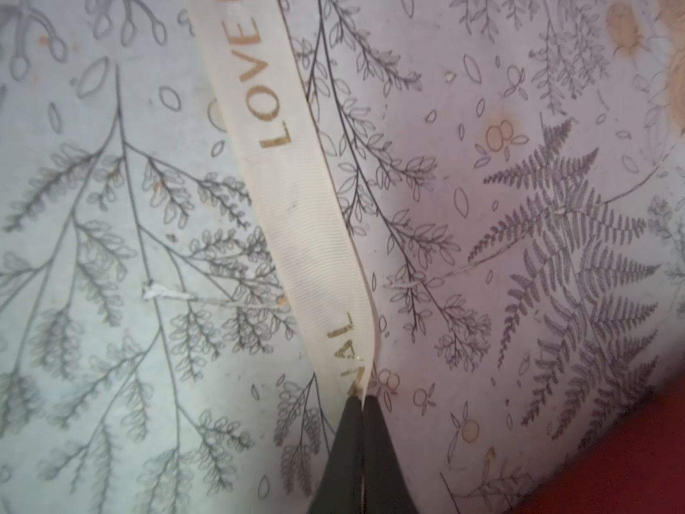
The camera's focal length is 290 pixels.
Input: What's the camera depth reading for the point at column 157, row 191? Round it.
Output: approx. 3 inches
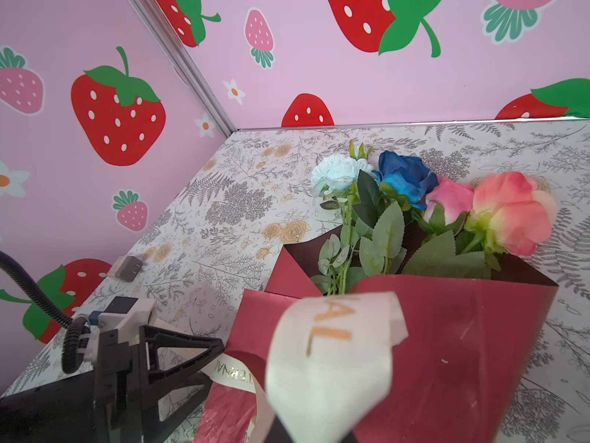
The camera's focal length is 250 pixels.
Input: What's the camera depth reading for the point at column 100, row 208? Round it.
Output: approx. 22 inches
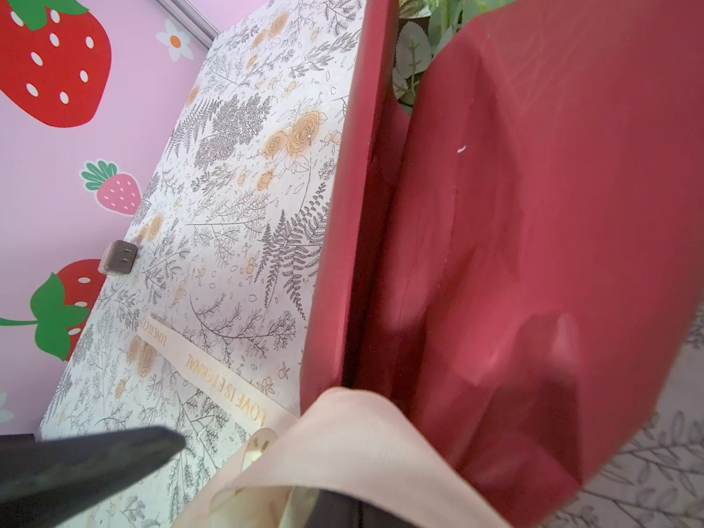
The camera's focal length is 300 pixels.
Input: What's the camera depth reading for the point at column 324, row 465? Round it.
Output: approx. 3 inches
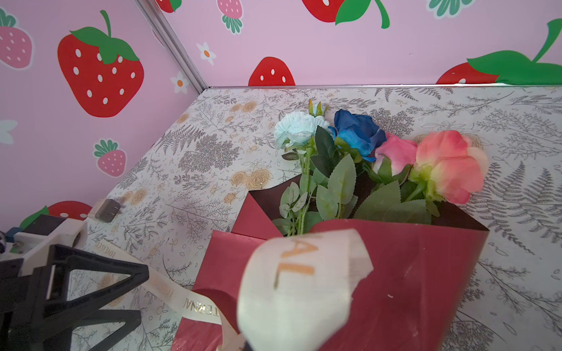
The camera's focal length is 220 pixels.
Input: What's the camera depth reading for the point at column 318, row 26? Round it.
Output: approx. 16 inches
